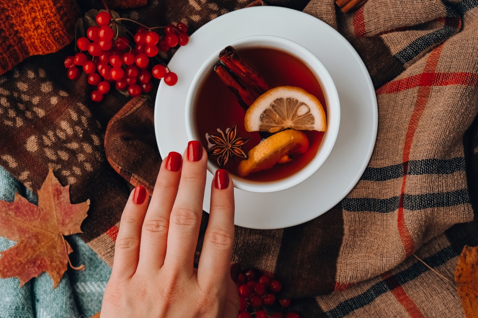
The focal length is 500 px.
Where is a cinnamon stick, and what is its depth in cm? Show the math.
Location: (243, 70)
Endpoints: (222, 50), (265, 91)
Size in pixels = √((265 − 222)² + (91 − 50)²) = 59 px
True size ≈ 4.0 cm
Distance from the camera = focal length × true size ÷ size in pixels = 500 × 4.0 ÷ 59 = 33.9 cm
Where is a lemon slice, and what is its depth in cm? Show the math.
Location: (285, 111)
Endpoints: (246, 113), (323, 110)
Size in pixels = √((323 − 246)² + (113 − 110)²) = 77 px
True size ≈ 5.1 cm
Distance from the camera = focal length × true size ÷ size in pixels = 500 × 5.1 ÷ 77 = 33.1 cm
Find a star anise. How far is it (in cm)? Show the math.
Location: (227, 145)
Endpoints: (207, 150), (251, 138)
Size in pixels = √((251 − 207)² + (150 − 138)²) = 46 px
True size ≈ 3.1 cm
Distance from the camera = focal length × true size ÷ size in pixels = 500 × 3.1 ÷ 46 = 33.7 cm
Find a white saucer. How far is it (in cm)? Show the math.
Location: (349, 98)
Endpoints: (206, 25), (349, 191)
Size in pixels = √((349 − 206)² + (191 − 25)²) = 219 px
True size ≈ 15.3 cm
Distance from the camera = focal length × true size ÷ size in pixels = 500 × 15.3 ÷ 219 = 34.9 cm
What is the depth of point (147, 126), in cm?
38.2
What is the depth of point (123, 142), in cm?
36.8
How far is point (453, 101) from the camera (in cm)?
33.8
